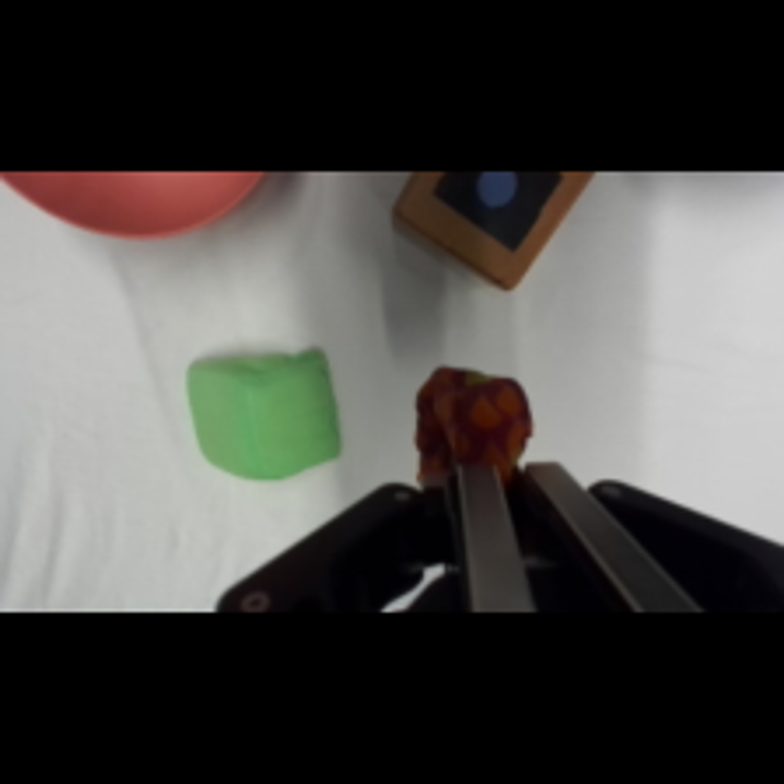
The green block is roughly 10 centimeters across.
